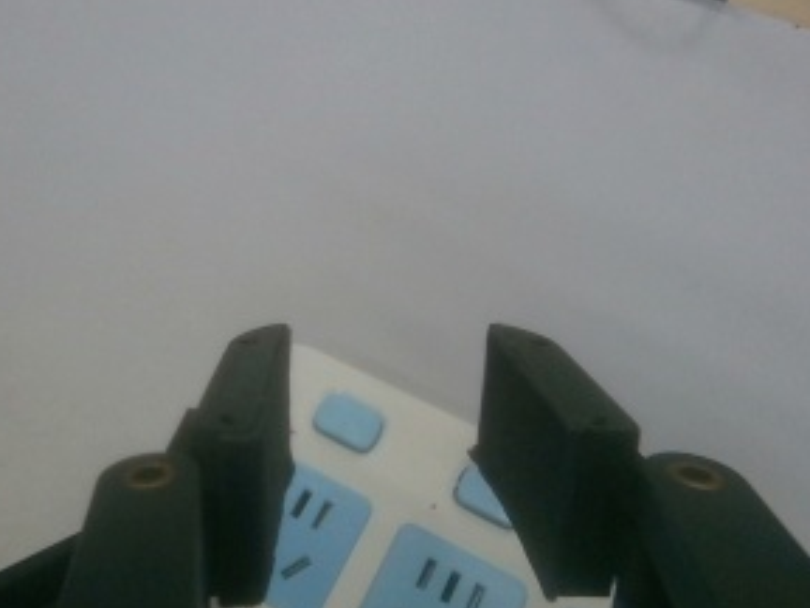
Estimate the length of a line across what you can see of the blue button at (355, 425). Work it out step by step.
Actual span ≈ 1.8 cm
Edges: (319, 405), (378, 438)
Span in pixels = sqrt((378 - 319)^2 + (438 - 405)^2) = 68 px
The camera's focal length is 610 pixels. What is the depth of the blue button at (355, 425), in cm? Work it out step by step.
Distance = focal length * actual span / span in pixels = 610 * 1.8 / 68 = 16.1 cm
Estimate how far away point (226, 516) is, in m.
0.073
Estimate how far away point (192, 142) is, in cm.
25.5
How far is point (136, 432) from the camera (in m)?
0.200
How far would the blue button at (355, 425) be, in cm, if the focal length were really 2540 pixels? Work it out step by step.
Distance = focal length * actual span / span in pixels = 2540 * 1.8 / 68 = 67.2 cm
